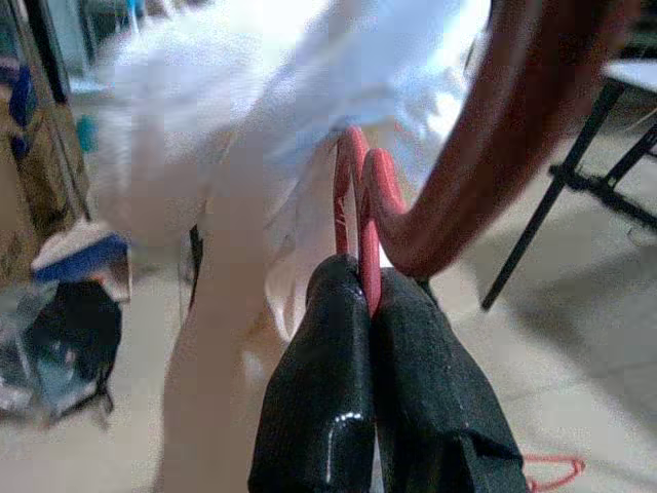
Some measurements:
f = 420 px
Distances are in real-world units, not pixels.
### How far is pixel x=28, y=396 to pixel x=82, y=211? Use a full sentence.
The actual distance between pixel x=28, y=396 and pixel x=82, y=211 is close to 0.441 m.

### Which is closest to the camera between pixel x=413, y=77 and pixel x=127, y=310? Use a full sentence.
The nearer to the camera, of pixel x=413, y=77 and pixel x=127, y=310, is pixel x=413, y=77.

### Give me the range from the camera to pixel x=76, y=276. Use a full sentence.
Looking through the camera, pixel x=76, y=276 is about 0.997 m away.

